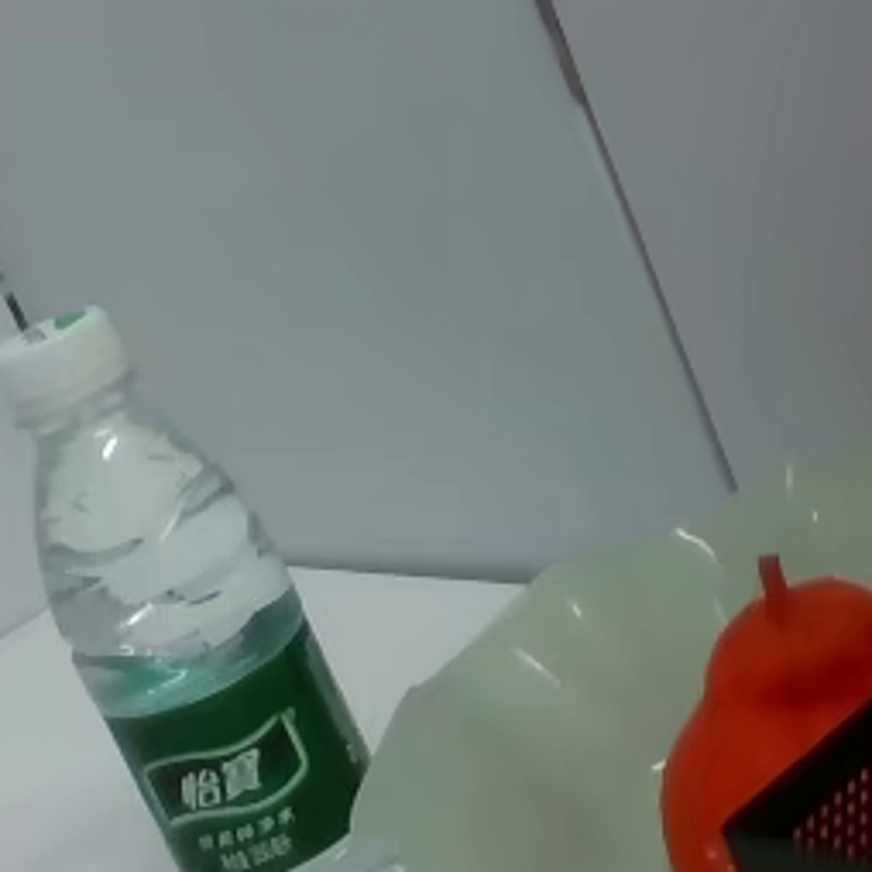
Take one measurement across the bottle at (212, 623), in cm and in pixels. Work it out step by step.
Real size ≈ 5.8 cm
Endpoints: (86, 686), (292, 584)
Apparent size = √((292 - 86)² + (686 - 584)²) = 230 px
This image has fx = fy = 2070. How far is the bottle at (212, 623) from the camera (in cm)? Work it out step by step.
Distance = focal length · real size / apparent size = 2070 · 5.8 / 230 = 52.2 cm
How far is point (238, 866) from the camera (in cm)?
54.2
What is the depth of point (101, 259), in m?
0.856
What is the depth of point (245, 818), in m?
0.534
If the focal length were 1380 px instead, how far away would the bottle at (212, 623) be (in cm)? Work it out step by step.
Distance = focal length · real size / apparent size = 1380 · 5.8 / 230 = 34.8 cm
